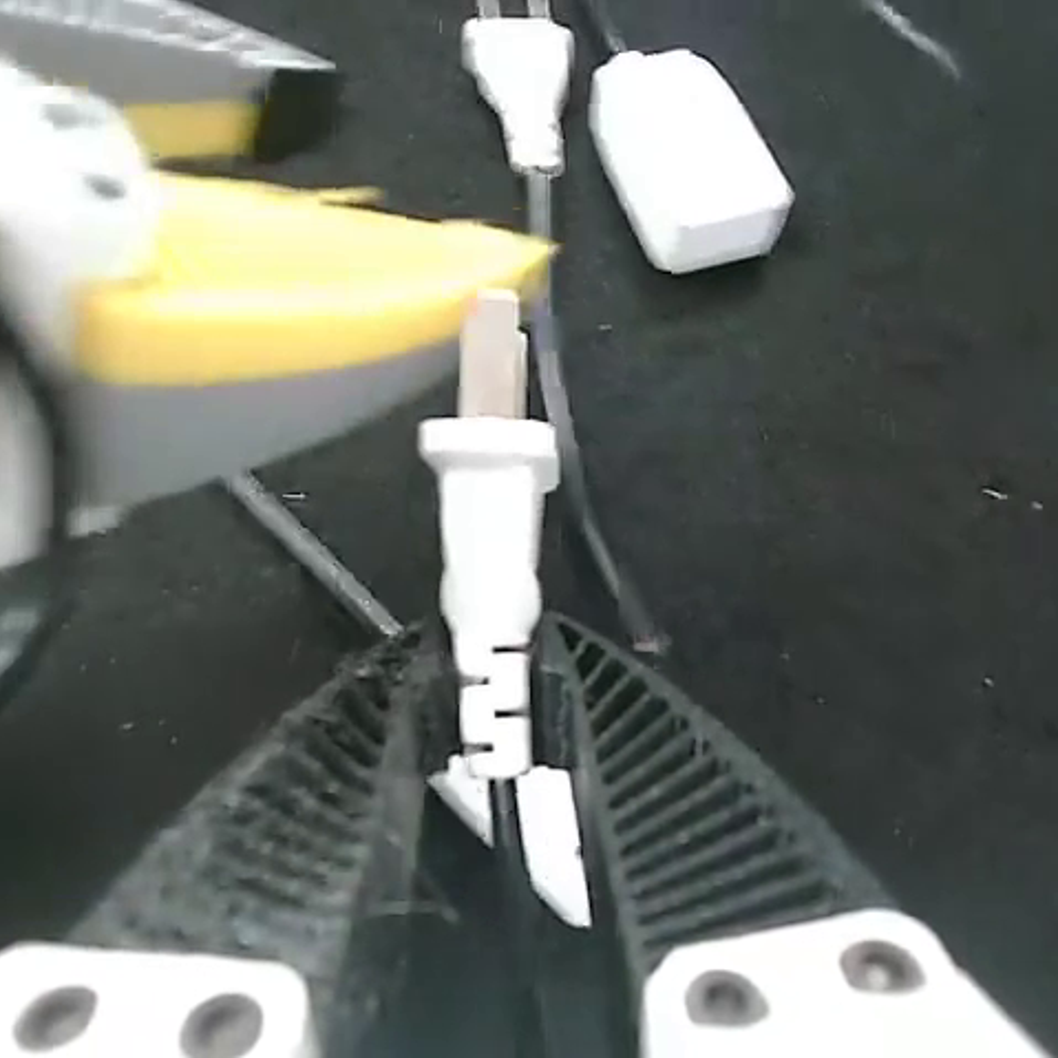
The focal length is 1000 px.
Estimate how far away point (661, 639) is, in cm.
21.3
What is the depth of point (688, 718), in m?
0.106
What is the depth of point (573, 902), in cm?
18.6
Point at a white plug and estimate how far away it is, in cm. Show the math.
Position in the image: (703, 191)
Edges: (633, 51), (737, 259)
Size in the image = √((737 - 633)² + (259 - 51)²) = 233 px
Actual size ≈ 5.5 cm
Depth = focal length · actual size / size in the image = 1000 · 5.5 / 233 = 23.6 cm
